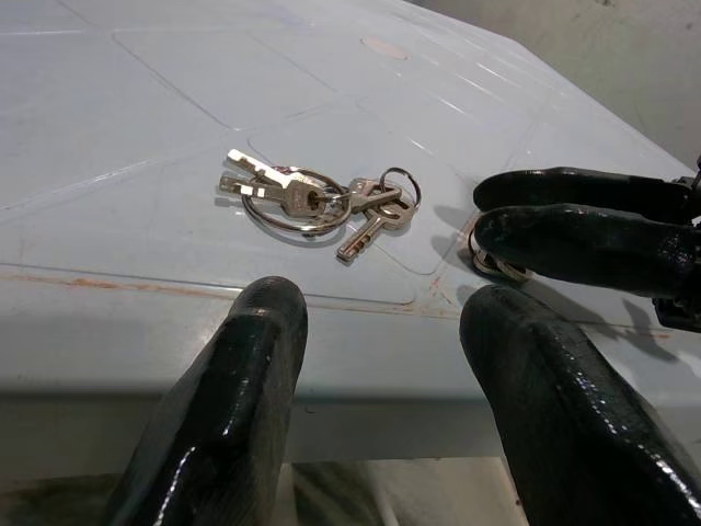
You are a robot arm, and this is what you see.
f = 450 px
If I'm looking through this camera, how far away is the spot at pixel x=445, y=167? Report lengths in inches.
10.1 in.
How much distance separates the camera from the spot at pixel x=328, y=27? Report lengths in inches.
16.7 in.
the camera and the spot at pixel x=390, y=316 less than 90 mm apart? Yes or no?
No.
